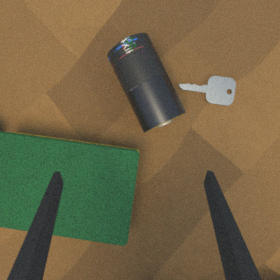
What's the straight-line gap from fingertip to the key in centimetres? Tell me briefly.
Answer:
10.8 cm.
